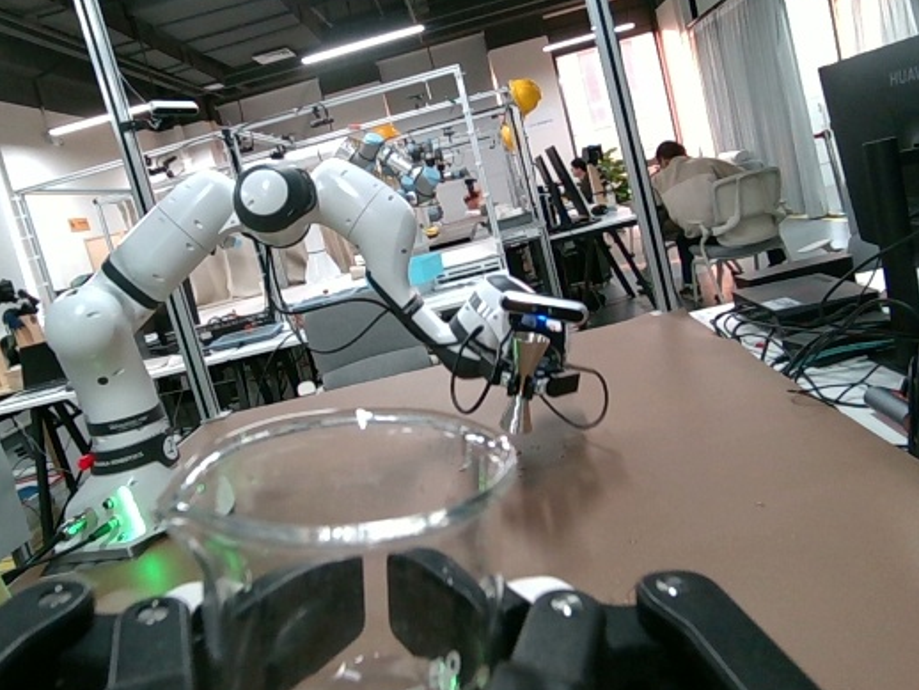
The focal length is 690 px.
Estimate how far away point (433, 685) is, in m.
0.089
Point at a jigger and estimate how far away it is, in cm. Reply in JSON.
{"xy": [531, 346], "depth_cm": 94.4}
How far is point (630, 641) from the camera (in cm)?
10.2
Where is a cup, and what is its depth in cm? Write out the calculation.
Location: (334, 529)
Edge pixels: (197, 560), (485, 560)
Span in pixels = 485 - 197 = 288 px
Real span ≈ 4.2 cm
Depth = focal length · real span / span in pixels = 690 · 4.2 / 288 = 10.1 cm
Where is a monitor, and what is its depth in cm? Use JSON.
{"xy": [905, 91], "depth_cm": 95.0}
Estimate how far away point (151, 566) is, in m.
0.944
